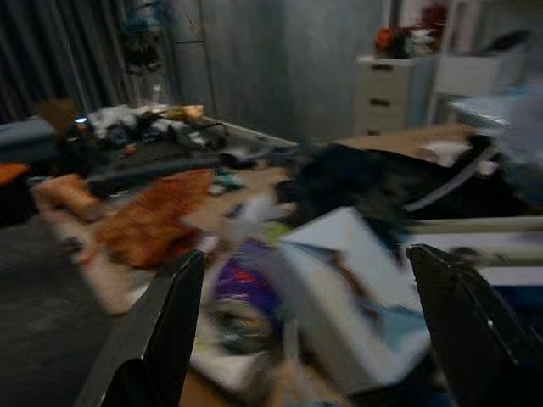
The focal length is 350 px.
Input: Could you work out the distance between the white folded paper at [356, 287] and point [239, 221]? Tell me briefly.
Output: That's roughly 6.7 inches.
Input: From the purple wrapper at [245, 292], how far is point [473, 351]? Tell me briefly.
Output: They're about 7.8 inches apart.
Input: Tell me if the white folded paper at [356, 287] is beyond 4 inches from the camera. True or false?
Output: True
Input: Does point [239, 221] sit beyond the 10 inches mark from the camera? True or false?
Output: True
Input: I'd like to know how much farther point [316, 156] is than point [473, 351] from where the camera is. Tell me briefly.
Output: That's about 8.4 inches.
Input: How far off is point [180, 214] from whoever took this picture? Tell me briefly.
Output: Its depth is about 14.2 inches.
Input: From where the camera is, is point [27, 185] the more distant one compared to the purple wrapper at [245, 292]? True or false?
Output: True
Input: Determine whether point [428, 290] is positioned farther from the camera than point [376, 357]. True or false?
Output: False
